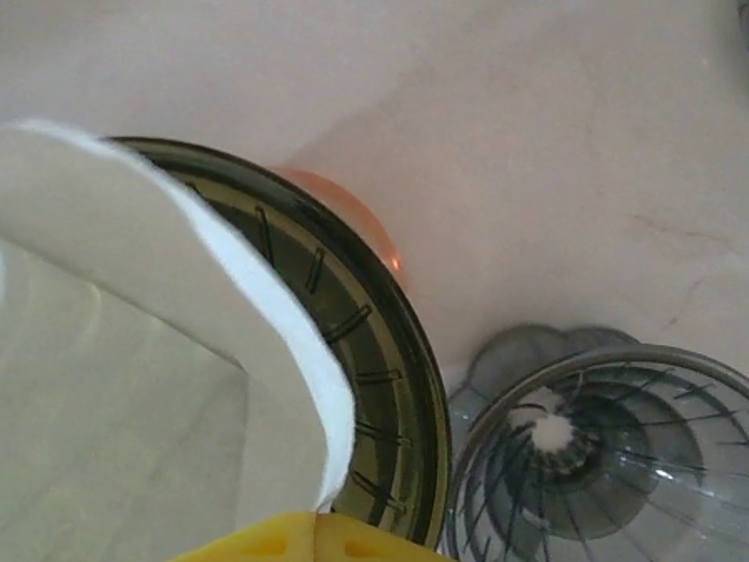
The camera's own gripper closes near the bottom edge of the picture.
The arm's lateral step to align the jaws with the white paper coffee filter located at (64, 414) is 0.044 m left.
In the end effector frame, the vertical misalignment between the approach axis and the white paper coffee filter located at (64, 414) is 0.006 m up.
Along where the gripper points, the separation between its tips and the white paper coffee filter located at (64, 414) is 0.023 m.
